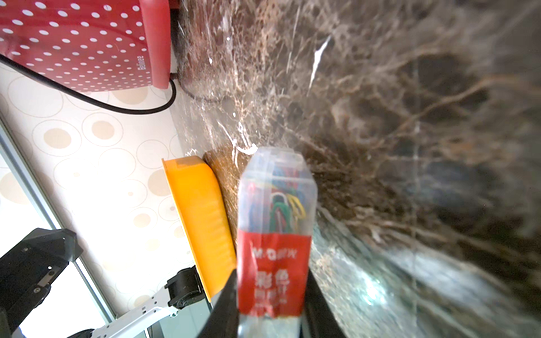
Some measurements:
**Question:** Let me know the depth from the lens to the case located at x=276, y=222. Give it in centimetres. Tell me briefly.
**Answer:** Close to 6 centimetres.

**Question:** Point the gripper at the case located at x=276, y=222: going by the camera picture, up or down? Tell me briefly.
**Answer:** Up, toward the case located at x=276, y=222.

